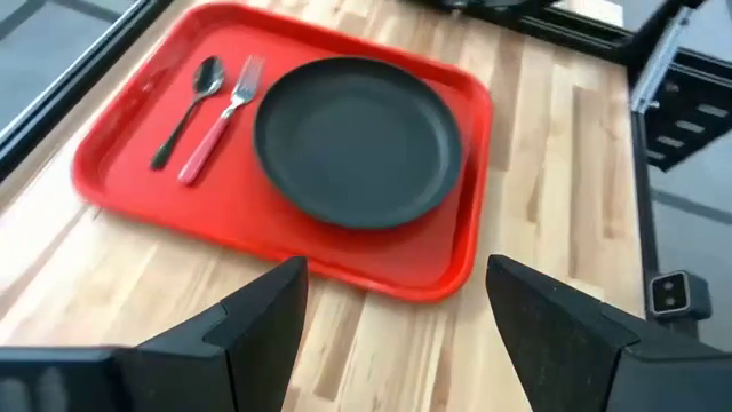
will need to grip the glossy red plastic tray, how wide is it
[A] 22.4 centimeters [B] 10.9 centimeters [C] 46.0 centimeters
C
